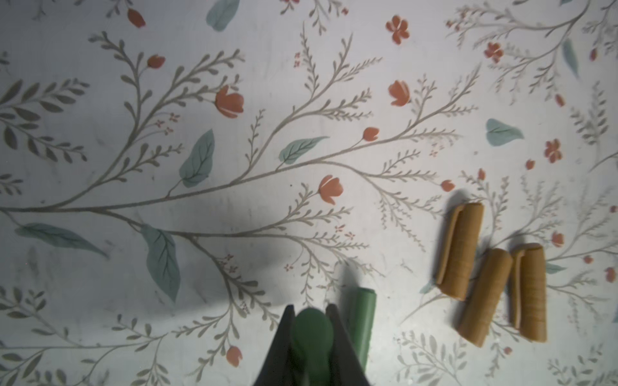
Which of the two, point (446, 82) or the loose green cap at pixel (361, 321), is further from the camera?
Answer: point (446, 82)
How far is point (381, 295) from me, looking through this camera (millimeters)? Digits only.
Answer: 133
What's the camera depth reading for point (70, 352) (millimeters)? Digits only.
Answer: 106
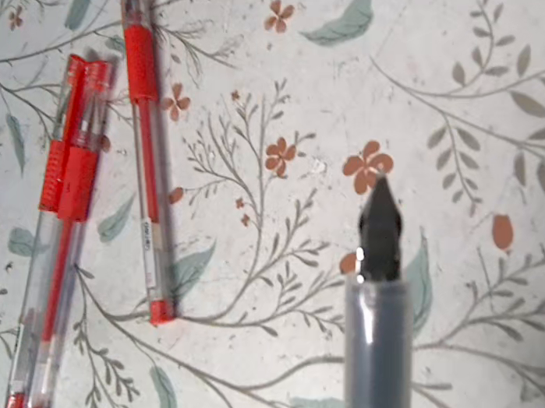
Which of the two, point (239, 395) or point (493, 358), is further from the camera?
Answer: point (239, 395)
How far is point (70, 281) from me, looking through this camera (millimeters)? Digits only.
Answer: 248
What's the camera depth reading for point (414, 246) (millimeters)? Digits only.
Answer: 155
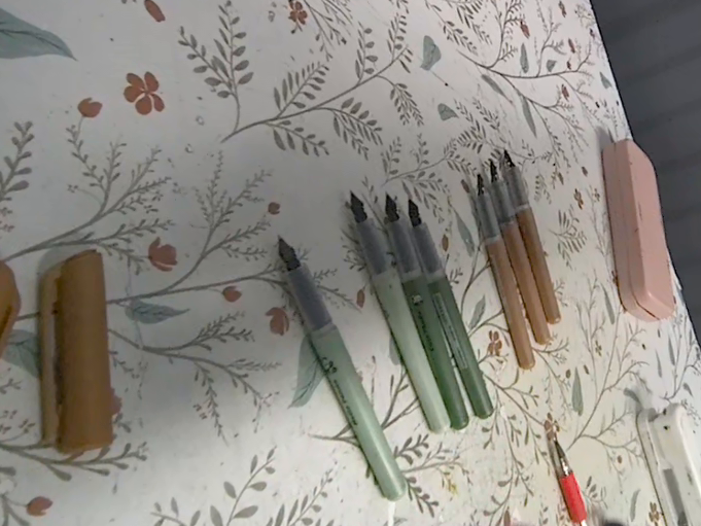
Which of the two, the pink case at pixel (636, 236) or point (234, 63), is further from the camera?
Answer: pink case at pixel (636, 236)
How far is point (445, 466) from me, looking through this camera (millimeters)? Digits only.
Answer: 372
What's the camera depth reading for point (583, 402) (millimeters)? Digits only.
Answer: 494
